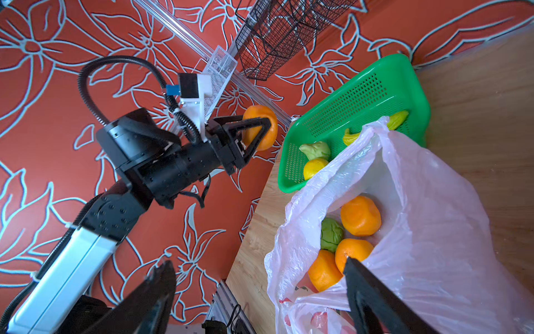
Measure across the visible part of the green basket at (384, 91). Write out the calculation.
Actual size: about 38.9 cm
Opposite edges: (283, 143), (424, 94)
Apparent size = sqrt((424 - 283)^2 + (143 - 94)^2) = 149 px
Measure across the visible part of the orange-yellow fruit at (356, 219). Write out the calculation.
Actual size: about 7.0 cm
Opposite edges: (344, 227), (377, 208)
Apparent size = sqrt((377 - 344)^2 + (227 - 208)^2) = 38 px
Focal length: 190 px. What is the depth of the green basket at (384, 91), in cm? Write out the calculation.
Depth = focal length * actual size / apparent size = 190 * 38.9 / 149 = 49.6 cm
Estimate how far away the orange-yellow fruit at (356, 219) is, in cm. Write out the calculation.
Depth = focal length * actual size / apparent size = 190 * 7.0 / 38 = 35.0 cm
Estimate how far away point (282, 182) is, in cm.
55.2
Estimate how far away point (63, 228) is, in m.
0.541
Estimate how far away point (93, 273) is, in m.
0.270
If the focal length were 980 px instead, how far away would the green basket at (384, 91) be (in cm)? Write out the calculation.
Depth = focal length * actual size / apparent size = 980 * 38.9 / 149 = 255.9 cm
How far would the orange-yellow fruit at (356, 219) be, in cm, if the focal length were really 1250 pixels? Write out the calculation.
Depth = focal length * actual size / apparent size = 1250 * 7.0 / 38 = 230.3 cm
